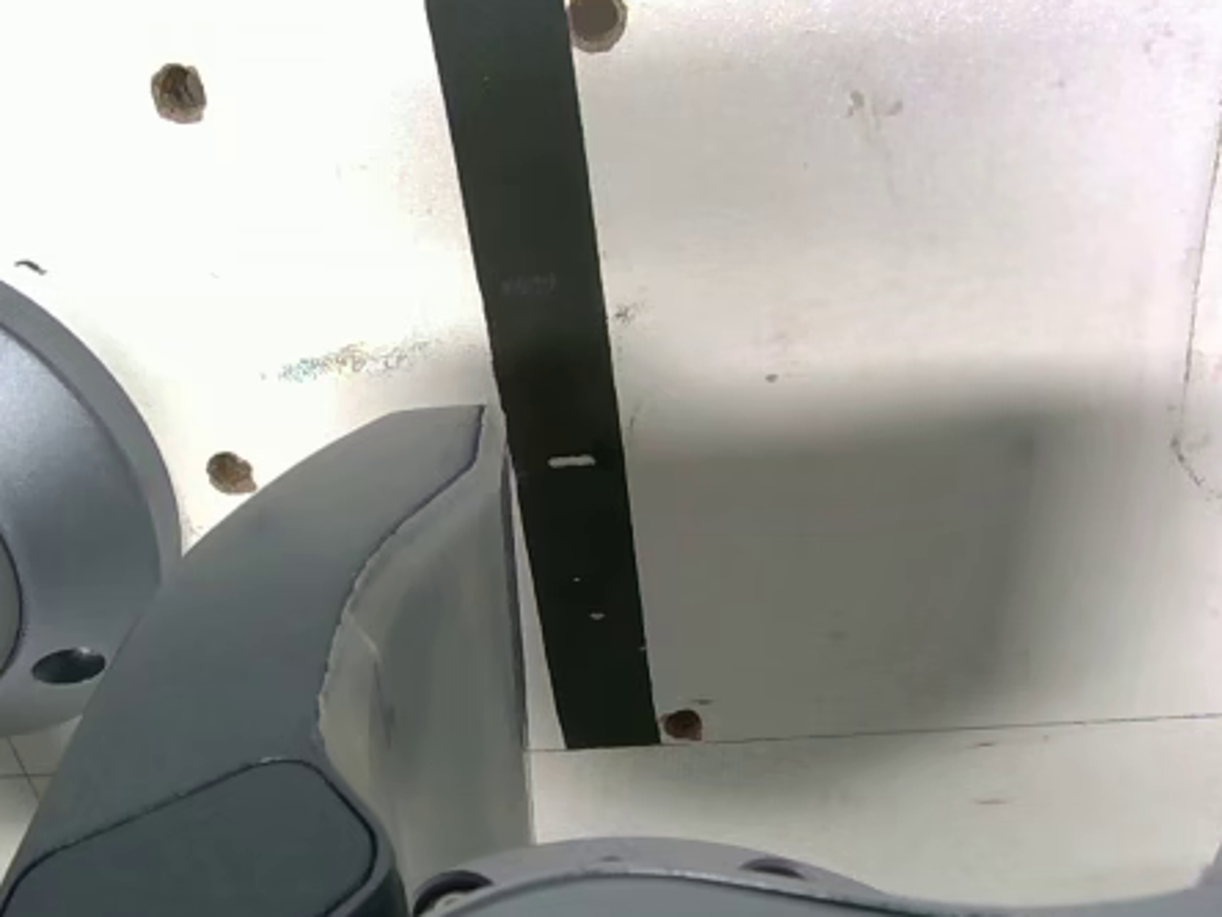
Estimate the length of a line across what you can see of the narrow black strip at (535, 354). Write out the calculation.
Actual size ~ 1.9 cm
Endpoints: (494, 360), (608, 345)
Size in pixels = sqrt((608 - 494)**2 + (360 - 345)**2) = 115 px
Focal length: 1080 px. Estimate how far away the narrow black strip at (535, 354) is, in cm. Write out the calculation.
Depth = focal length * actual size / size in pixels = 1080 * 1.9 / 115 = 17.8 cm
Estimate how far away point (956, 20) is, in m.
0.150
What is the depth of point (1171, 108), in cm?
15.4
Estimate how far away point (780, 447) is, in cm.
18.7
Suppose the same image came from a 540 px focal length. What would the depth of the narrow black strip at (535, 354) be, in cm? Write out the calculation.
Depth = focal length * actual size / size in pixels = 540 * 1.9 / 115 = 8.9 cm
